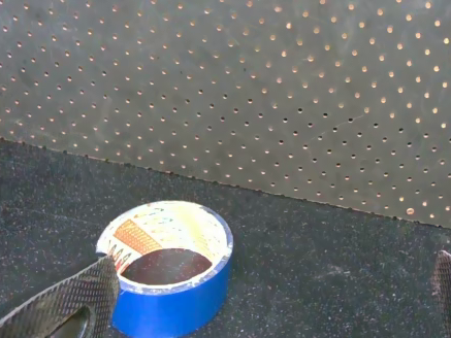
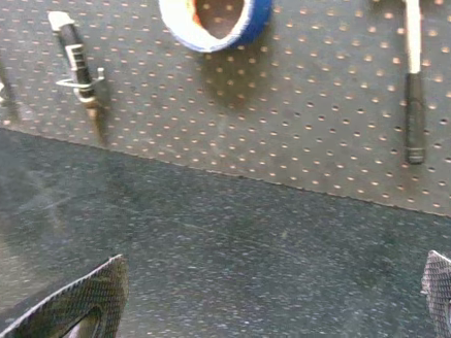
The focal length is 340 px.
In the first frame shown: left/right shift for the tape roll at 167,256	95mm left
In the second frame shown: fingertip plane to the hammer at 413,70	213mm
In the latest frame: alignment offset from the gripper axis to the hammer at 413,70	112mm right / 3mm up
